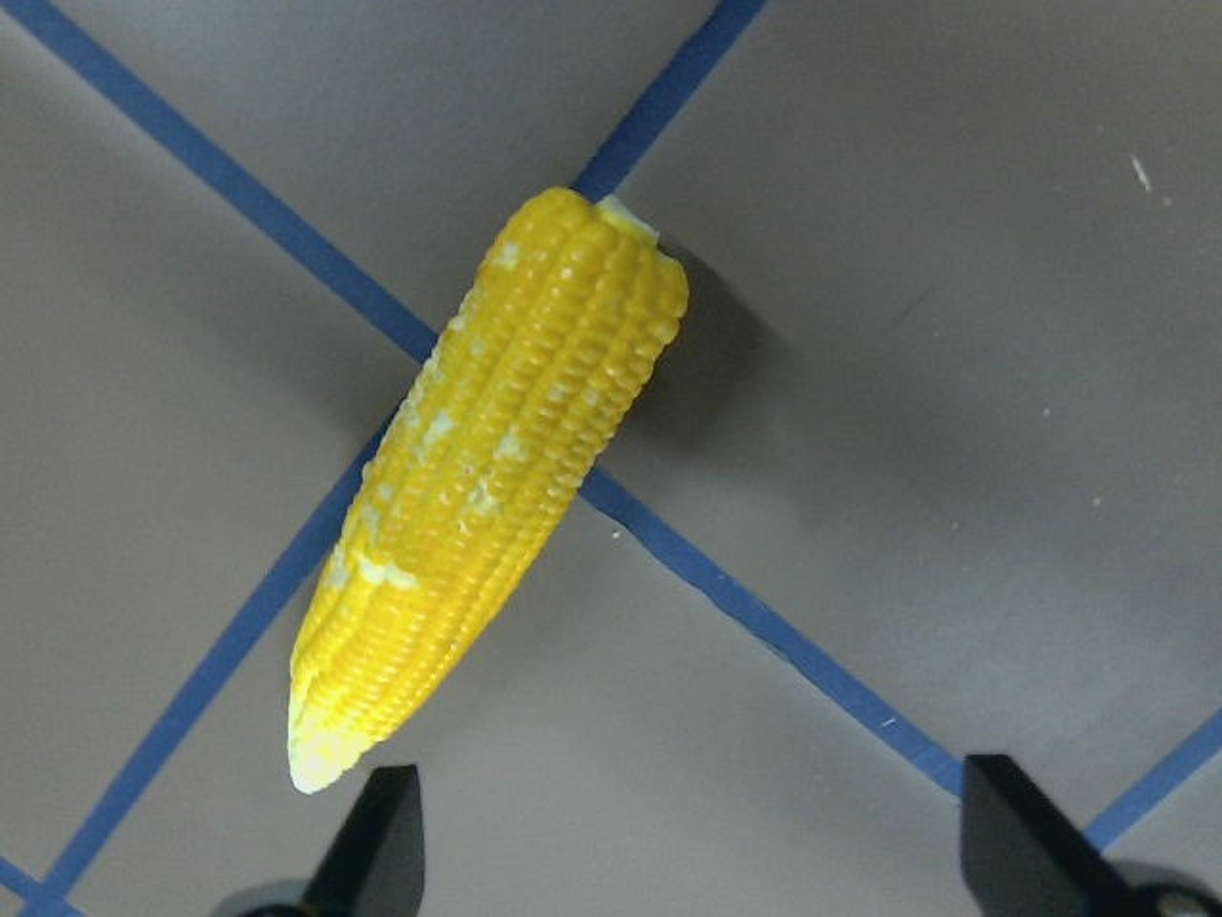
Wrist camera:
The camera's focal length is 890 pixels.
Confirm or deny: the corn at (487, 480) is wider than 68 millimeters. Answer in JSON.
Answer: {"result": false}
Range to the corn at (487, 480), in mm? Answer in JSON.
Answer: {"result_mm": 206}
